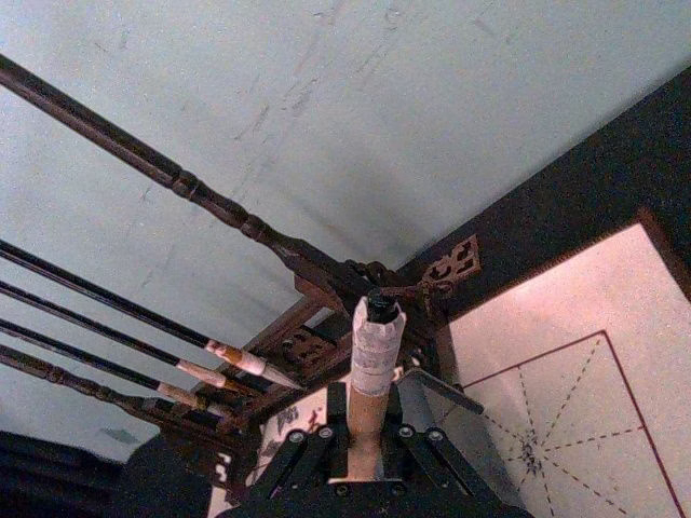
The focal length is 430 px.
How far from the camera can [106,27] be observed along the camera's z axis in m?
0.270

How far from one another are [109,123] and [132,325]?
381 millimetres

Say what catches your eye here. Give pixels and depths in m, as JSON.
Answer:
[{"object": "brush", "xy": [374, 345], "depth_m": 0.124}]

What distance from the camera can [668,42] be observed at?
256 millimetres

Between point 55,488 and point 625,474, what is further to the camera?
point 55,488

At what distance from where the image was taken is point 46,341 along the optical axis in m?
0.298

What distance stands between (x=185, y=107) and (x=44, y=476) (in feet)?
2.925

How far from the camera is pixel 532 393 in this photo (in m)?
0.231

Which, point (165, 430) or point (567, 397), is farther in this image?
point (165, 430)

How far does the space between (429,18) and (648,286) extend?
193 millimetres

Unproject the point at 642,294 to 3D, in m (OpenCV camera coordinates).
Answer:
(0.149, 0.017, 0.209)

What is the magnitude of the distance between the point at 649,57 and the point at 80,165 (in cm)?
42.2

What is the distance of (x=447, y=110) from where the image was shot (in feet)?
0.970

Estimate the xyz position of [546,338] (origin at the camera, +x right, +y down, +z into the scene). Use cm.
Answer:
(11.6, 4.5, 24.0)

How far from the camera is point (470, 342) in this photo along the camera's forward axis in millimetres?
285

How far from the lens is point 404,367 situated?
257mm

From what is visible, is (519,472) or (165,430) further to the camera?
(165,430)

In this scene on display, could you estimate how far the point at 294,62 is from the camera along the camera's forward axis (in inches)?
10.96
